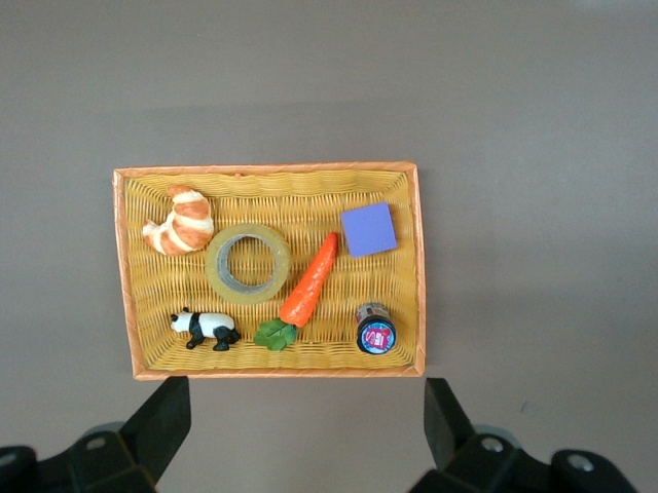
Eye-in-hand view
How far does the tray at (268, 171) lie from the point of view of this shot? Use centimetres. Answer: 51.5 cm
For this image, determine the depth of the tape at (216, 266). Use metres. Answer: 0.539 m
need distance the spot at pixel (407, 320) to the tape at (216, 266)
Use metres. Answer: 0.270 m
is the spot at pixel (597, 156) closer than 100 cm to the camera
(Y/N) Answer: Y
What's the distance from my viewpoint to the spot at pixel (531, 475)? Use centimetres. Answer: 10.0 cm
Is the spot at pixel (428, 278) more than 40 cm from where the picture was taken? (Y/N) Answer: Y
